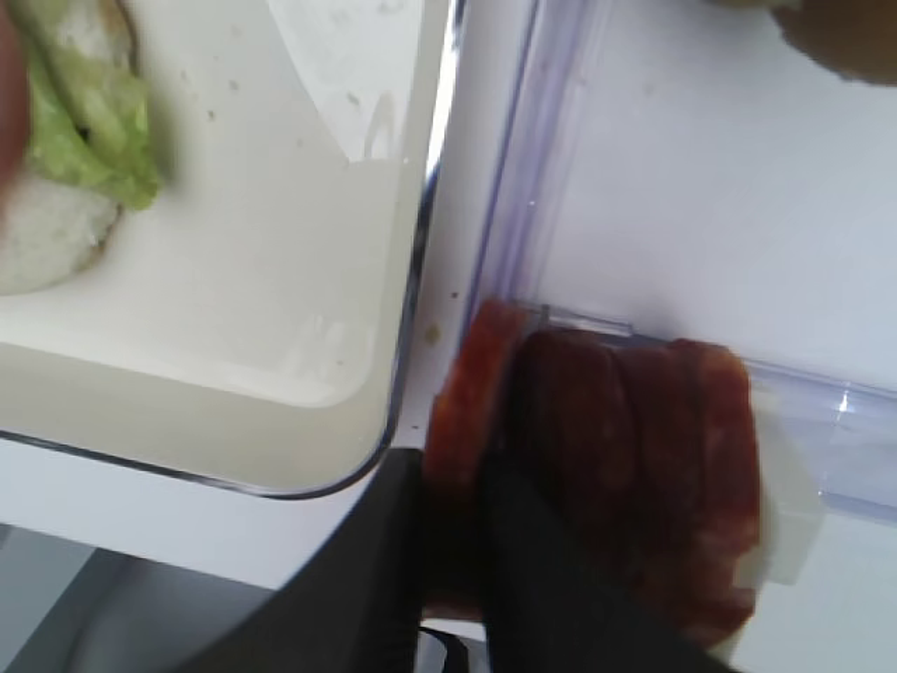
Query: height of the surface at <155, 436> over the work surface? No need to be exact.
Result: 2 centimetres.
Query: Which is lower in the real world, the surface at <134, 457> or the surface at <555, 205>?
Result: The surface at <555, 205>.
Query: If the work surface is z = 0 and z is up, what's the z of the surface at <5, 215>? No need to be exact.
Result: 2 centimetres.
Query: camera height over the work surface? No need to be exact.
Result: 15 centimetres.
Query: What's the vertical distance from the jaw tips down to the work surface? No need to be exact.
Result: 6 centimetres.
